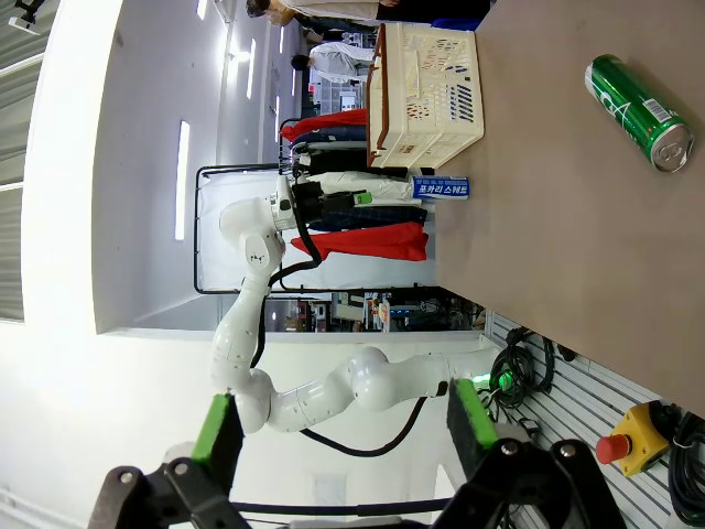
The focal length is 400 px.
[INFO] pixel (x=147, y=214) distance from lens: 2.7 m
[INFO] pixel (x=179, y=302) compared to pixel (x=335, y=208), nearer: pixel (x=335, y=208)
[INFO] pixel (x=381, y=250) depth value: 2.3 m
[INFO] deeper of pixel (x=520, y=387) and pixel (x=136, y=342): pixel (x=136, y=342)
